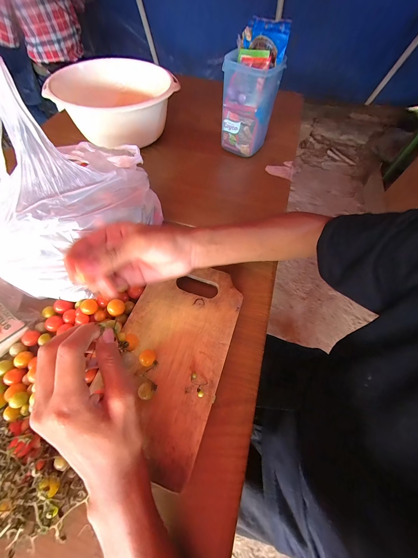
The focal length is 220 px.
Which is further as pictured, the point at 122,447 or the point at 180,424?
the point at 180,424

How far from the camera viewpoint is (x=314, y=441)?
305 millimetres

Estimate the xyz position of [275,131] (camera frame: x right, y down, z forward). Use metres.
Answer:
(0.169, -0.376, 0.556)

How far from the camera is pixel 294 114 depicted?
650 mm

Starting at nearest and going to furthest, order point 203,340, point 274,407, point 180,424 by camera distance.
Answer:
point 180,424 → point 203,340 → point 274,407

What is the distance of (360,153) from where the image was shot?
1904mm

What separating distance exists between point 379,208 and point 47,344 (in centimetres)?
192.5

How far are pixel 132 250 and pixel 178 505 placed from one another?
0.792 ft

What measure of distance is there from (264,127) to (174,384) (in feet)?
1.668

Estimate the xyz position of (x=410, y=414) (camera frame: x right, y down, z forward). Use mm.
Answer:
(192, 129, 208)

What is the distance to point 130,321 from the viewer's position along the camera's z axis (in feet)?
0.933

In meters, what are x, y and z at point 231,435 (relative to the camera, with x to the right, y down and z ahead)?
(0.025, 0.172, 0.240)

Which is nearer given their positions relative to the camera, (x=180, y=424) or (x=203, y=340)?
(x=180, y=424)

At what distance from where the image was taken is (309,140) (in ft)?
6.402

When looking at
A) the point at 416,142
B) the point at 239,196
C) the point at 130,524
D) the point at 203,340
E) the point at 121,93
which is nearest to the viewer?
the point at 130,524

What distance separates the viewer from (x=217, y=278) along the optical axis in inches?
12.58

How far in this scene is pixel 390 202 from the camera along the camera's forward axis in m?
1.372

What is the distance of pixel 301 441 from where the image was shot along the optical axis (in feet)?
1.047

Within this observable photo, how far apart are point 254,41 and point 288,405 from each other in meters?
0.640

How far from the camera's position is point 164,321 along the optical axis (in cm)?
28.6

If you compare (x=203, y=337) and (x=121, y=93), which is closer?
(x=203, y=337)

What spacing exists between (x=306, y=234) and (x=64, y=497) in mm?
412

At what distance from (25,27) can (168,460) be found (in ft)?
5.784
